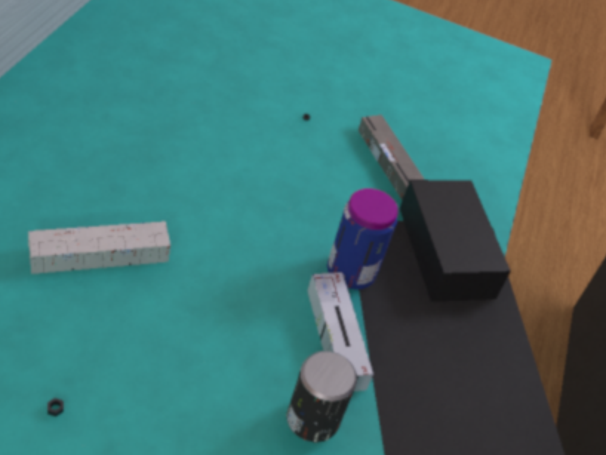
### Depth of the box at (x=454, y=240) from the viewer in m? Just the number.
1.38

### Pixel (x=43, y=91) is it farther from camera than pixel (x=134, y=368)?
Yes.

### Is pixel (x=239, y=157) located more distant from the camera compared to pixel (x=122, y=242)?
Yes.

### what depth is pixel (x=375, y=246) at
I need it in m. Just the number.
1.29

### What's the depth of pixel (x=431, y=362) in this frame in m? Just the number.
1.30

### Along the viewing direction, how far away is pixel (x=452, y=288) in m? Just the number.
1.36

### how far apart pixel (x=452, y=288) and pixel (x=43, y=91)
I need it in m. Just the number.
0.79

